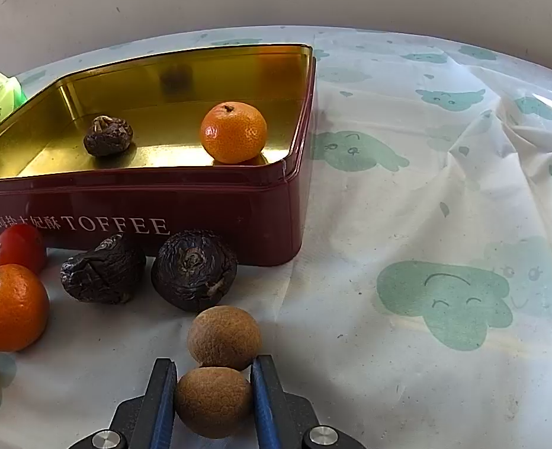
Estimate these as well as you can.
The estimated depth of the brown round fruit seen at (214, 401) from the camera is 0.097 metres.
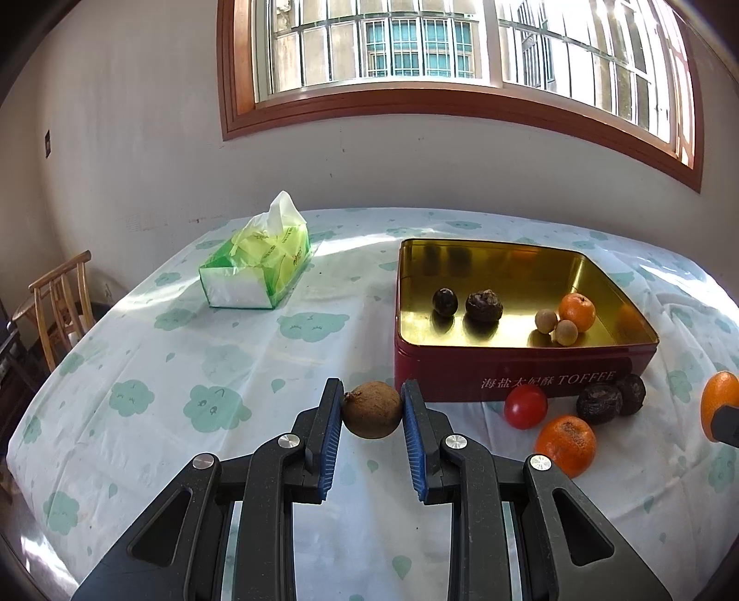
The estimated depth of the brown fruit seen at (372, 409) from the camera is 0.105 metres.
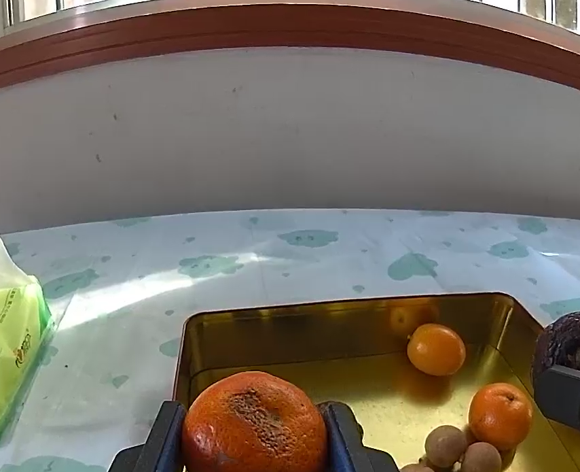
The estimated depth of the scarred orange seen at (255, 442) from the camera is 0.091 metres.
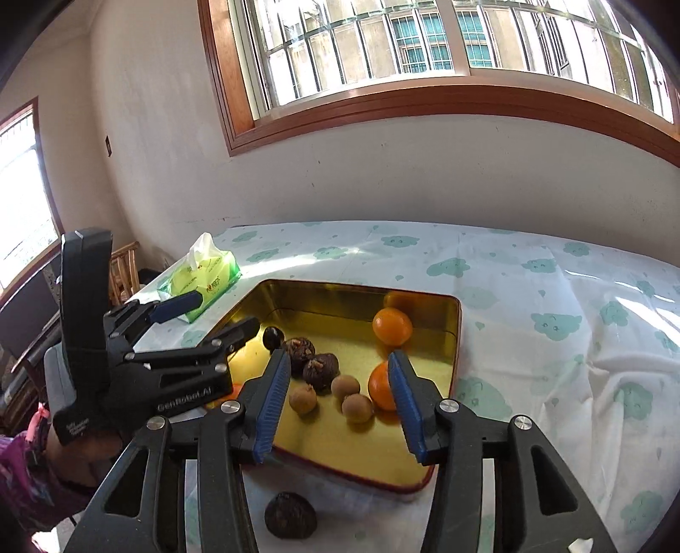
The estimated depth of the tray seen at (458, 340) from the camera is 0.183 metres.
